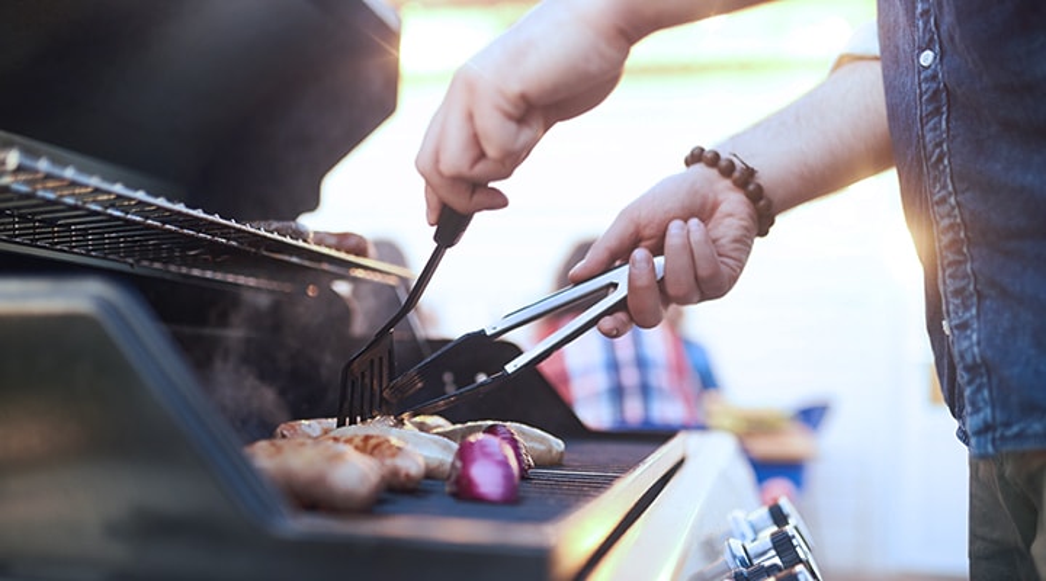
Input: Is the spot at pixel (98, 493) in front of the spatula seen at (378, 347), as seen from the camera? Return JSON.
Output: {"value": true}
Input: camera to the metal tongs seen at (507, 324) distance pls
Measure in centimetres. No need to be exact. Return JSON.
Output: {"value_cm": 105}
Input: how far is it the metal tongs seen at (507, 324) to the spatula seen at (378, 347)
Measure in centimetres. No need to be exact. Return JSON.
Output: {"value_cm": 11}
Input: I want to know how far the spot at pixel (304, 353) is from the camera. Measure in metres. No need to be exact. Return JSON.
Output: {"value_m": 1.30}
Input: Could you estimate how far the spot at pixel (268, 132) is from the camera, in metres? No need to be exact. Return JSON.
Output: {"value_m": 1.36}
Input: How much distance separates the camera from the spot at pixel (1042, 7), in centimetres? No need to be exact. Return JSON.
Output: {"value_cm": 85}
